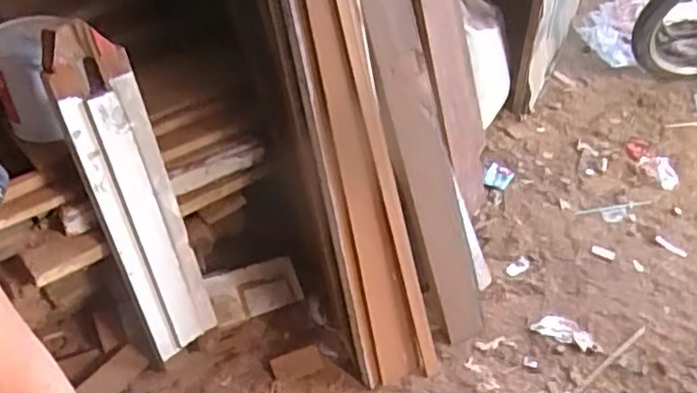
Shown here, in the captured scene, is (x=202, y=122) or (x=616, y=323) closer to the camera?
(x=202, y=122)

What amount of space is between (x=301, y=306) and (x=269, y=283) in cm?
10.5

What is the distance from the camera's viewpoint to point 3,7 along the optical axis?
5.234 ft

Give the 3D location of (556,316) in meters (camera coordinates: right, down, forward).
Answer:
(0.524, 0.302, 1.728)

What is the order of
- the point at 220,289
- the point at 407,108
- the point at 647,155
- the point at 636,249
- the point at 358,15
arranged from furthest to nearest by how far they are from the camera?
the point at 647,155 → the point at 636,249 → the point at 220,289 → the point at 407,108 → the point at 358,15

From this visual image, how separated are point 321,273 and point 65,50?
0.800m

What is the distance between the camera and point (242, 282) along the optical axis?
172.0 centimetres

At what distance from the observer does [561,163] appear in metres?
2.187

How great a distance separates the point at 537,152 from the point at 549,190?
7.43 inches

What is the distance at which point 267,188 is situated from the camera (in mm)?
1653

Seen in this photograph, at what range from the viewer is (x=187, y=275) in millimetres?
1454

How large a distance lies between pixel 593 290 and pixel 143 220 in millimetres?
1164

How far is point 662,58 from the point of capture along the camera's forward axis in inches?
92.50

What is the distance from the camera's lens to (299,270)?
5.557 feet

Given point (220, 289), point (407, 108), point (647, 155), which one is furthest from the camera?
point (647, 155)

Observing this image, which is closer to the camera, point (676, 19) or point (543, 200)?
point (543, 200)

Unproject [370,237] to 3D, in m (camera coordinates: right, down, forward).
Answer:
(0.052, 0.096, 1.586)

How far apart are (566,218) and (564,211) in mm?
29

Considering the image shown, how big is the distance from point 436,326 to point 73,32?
1076 millimetres

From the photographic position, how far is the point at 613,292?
70.59 inches

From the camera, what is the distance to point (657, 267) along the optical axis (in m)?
1.853

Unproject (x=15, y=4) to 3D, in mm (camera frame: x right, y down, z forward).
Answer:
(-807, -467, 1603)

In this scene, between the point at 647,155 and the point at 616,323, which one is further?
the point at 647,155
